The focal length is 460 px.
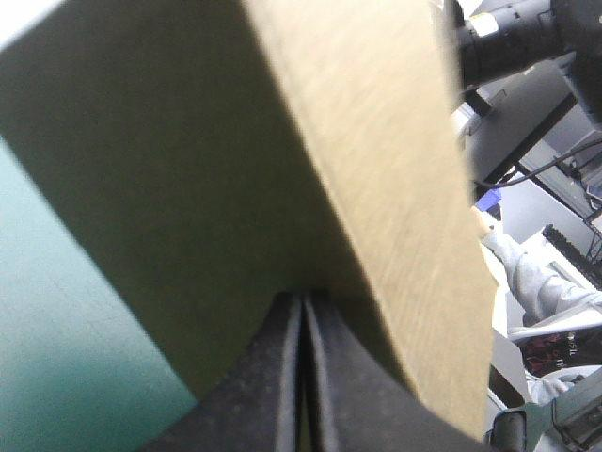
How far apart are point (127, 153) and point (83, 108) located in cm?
1.5

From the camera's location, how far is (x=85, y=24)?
0.343 feet

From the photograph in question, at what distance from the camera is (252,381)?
0.252 feet

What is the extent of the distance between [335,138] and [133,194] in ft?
0.186

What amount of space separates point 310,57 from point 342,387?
0.070 meters

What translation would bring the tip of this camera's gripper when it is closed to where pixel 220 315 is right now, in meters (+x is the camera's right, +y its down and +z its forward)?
(-0.025, 0.002, 0.019)

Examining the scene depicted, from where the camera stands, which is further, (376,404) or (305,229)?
(305,229)

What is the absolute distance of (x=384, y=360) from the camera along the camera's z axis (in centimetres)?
12.8

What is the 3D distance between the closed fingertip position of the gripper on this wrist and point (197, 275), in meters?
0.035

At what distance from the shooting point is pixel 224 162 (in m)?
0.110

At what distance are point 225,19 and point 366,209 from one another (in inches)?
2.31

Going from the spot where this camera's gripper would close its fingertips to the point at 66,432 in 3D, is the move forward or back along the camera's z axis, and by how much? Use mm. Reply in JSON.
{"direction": "forward", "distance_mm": 206}

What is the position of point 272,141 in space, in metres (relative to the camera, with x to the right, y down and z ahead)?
(-0.006, -0.014, 0.103)

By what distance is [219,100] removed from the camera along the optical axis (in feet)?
0.336

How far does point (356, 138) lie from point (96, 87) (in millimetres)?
65

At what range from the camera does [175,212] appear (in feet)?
0.406

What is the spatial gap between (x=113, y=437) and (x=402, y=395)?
33.5cm

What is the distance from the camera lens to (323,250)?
11.4cm

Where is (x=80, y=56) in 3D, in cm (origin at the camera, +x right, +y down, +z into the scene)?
(-5.0, -3.4, 10.9)

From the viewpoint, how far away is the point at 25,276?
392 millimetres

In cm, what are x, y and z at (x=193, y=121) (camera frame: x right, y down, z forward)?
(-2.4, -1.9, 10.7)

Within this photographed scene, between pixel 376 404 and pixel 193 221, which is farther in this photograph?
pixel 193 221

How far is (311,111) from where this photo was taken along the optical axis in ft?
0.340

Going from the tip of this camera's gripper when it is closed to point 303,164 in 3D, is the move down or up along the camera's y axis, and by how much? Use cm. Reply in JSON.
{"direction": "up", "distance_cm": 4.0}

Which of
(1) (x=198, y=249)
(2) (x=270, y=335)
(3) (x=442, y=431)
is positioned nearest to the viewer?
(3) (x=442, y=431)

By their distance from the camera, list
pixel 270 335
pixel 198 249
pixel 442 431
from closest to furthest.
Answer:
pixel 442 431 → pixel 270 335 → pixel 198 249
